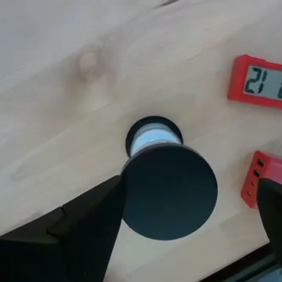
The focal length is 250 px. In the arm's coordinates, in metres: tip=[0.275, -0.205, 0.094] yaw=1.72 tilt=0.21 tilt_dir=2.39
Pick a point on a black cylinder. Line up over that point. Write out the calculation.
Black cylinder: pixel (170, 192)
Where the gripper would land: (189, 186)
Error right in the image ≈ -0.008 m
Error up in the image ≈ -0.002 m
Image right, in the arm's axes = (cos(yaw), sin(yaw)) = (cos(1.72), sin(1.72)) = (-0.149, 0.989)
Image up, in the arm's axes = (-sin(yaw), cos(yaw)) = (-0.989, -0.149)
Move = error right × image right + error up × image up = -0.008 × (-0.149, 0.989) + (-0.002) × (-0.989, -0.149) = (0.003, -0.008) m
Target = tip + move = (0.275, -0.205) + (0.003, -0.008) = (0.278, -0.213) m
Distance to move = √(0.003² + (-0.008)²) = 0.009 m
Lined up already (within 0.02 m)? 0.009 < 0.02, so yes
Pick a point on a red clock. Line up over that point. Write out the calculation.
Red clock: pixel (273, 83)
Where the gripper would land: (189, 186)
Error right in the image ≈ 0.088 m
Error up in the image ≈ 0.045 m
Image right, in the arm's axes = (cos(yaw), sin(yaw)) = (cos(1.72), sin(1.72)) = (-0.149, 0.989)
Image up, in the arm's axes = (-sin(yaw), cos(yaw)) = (-0.989, -0.149)
Move = error right × image right + error up × image up = 0.088 × (-0.149, 0.989) + 0.045 × (-0.989, -0.149) = (-0.058, 0.080) m
Target = tip + move = (0.275, -0.205) + (-0.058, 0.080) = (0.217, -0.125) m
Distance to move = √((-0.058)² + 0.080²) = 0.099 m
Lined up already (within 0.02 m)? 0.099 ≥ 0.02, so no
